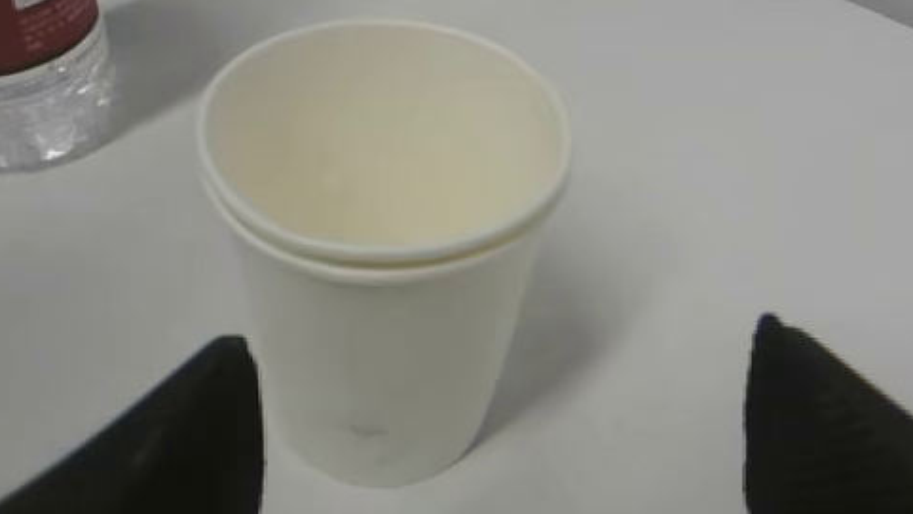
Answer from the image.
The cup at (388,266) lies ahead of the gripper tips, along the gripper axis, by 4.2 centimeters.
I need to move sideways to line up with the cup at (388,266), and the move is 2.0 centimeters left.
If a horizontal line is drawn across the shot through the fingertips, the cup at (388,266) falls above it.
